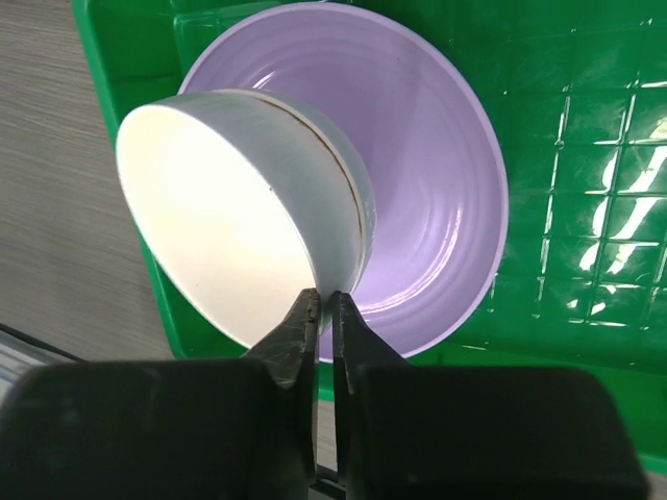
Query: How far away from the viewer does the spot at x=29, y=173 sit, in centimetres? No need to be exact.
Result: 36 centimetres
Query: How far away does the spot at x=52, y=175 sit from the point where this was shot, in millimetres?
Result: 353 millimetres
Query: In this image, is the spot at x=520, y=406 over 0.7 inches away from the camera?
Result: Yes
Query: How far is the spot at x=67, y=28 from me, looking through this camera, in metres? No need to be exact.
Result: 0.28 metres
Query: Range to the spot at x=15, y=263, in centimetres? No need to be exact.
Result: 43 centimetres
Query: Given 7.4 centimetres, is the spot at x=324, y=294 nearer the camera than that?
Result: No
